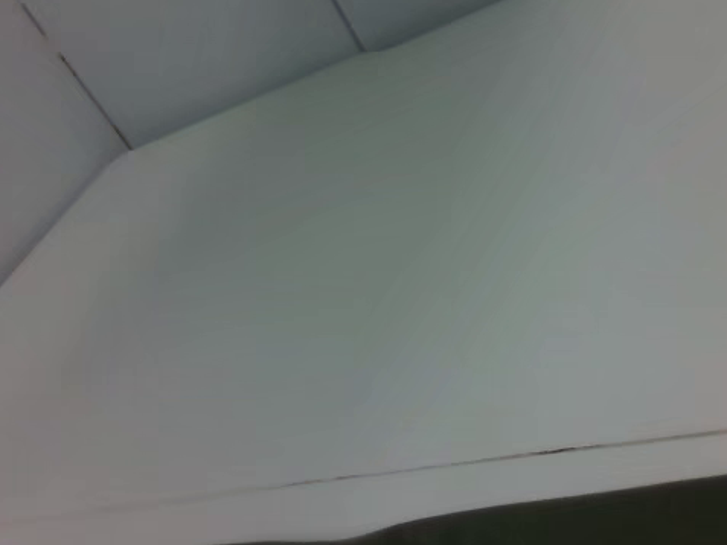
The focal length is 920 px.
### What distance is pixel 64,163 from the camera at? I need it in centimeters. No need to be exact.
112

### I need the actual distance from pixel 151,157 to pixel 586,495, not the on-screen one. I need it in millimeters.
836

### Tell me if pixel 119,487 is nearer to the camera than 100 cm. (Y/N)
Y

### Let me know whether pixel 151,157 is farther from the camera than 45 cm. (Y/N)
Y

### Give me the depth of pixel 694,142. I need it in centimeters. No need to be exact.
53

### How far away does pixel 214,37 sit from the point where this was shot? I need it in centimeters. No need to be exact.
103

